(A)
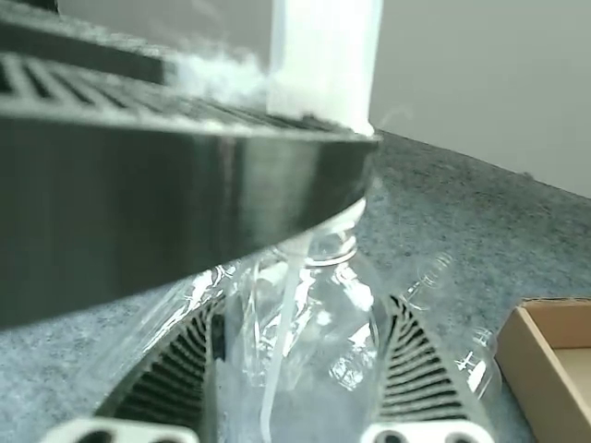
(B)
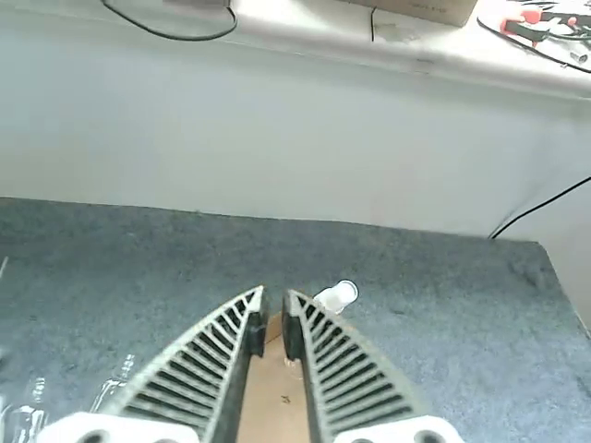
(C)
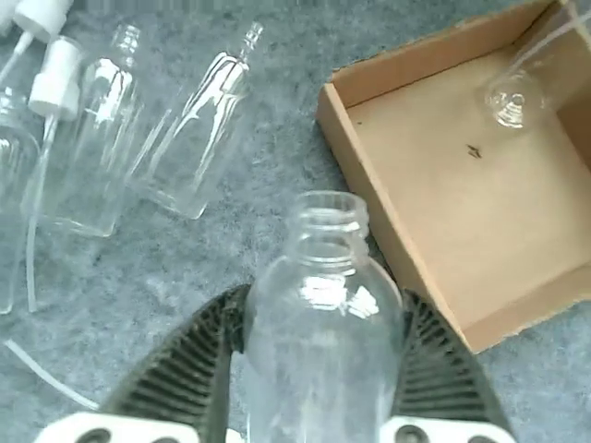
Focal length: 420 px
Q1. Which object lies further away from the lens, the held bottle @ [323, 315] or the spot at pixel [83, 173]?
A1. The spot at pixel [83, 173].

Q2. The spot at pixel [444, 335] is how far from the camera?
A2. 105 mm.

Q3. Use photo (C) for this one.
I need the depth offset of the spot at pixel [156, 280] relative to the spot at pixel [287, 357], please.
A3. 115 mm.

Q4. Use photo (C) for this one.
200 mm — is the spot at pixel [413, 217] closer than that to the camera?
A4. No.

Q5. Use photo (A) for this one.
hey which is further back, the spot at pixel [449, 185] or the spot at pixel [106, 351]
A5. The spot at pixel [449, 185].

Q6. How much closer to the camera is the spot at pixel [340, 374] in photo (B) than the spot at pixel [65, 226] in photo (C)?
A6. 142 mm.

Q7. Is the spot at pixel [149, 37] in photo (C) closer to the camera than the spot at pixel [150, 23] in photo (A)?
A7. Yes.

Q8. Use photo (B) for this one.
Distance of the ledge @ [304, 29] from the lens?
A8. 329 mm.

